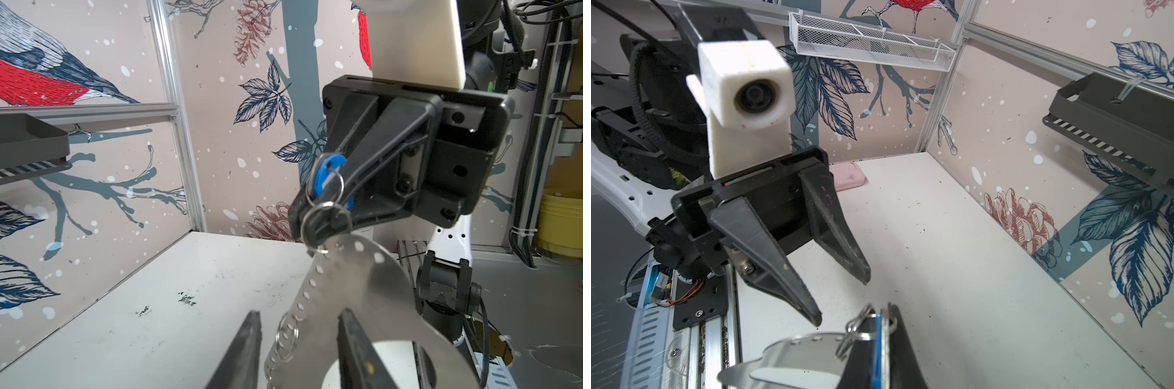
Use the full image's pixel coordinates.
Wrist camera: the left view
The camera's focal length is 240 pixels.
Pointing the fingers straight at the blue-tagged key at (323, 178) calls for a shift of 1.3 centimeters right and 3.8 centimeters up.
